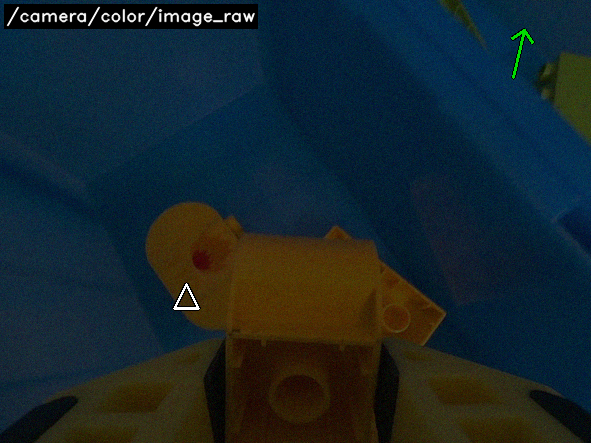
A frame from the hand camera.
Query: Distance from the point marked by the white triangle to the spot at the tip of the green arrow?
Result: 25.2 cm
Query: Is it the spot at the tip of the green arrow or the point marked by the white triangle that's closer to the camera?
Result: the point marked by the white triangle
